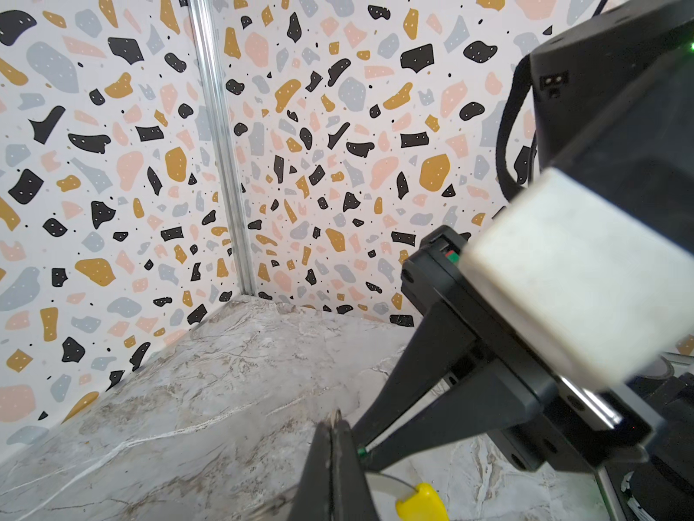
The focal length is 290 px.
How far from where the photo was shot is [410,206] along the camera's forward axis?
624 millimetres

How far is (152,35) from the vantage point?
546 millimetres

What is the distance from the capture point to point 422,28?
0.52 metres

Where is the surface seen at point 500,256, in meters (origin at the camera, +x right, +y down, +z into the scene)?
(0.026, 0.000, 0.052)

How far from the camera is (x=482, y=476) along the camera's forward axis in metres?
0.35

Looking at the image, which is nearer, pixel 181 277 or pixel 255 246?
pixel 181 277

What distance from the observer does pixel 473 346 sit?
0.11 m

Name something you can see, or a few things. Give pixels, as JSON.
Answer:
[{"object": "yellow sleeve", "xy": [421, 502]}]

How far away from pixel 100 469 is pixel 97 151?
1.489 feet

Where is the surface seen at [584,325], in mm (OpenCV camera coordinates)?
(35, 9, 45)

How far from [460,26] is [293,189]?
0.42 meters

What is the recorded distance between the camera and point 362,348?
0.57m

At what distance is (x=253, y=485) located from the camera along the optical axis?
34.0cm

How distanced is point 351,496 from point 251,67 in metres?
0.76

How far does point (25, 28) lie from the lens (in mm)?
384

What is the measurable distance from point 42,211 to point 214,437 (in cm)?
40.3

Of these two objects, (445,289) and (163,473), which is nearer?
(445,289)

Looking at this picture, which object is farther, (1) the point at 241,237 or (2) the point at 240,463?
(1) the point at 241,237
